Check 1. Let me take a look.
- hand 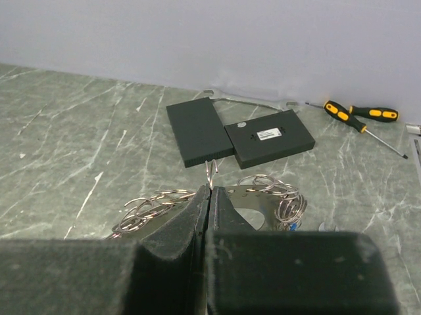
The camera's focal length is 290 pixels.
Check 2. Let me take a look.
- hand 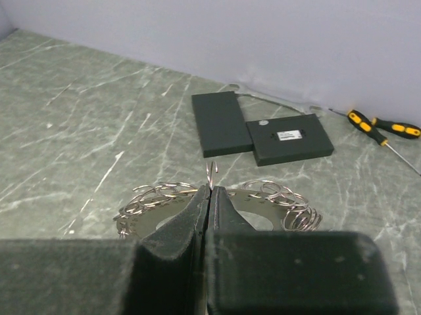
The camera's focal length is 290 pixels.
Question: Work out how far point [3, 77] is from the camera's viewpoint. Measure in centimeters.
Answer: 70.6 centimetres.

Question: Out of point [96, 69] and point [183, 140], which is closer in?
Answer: Point [183, 140].

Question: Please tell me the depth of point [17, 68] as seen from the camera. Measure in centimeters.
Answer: 72.6 centimetres.

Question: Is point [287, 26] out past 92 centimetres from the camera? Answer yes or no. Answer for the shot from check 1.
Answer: No.

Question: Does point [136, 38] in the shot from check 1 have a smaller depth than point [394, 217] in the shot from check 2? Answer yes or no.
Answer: No.

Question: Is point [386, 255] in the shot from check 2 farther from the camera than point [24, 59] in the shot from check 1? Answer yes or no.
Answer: No.

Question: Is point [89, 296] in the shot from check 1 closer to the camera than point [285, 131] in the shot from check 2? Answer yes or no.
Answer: Yes.

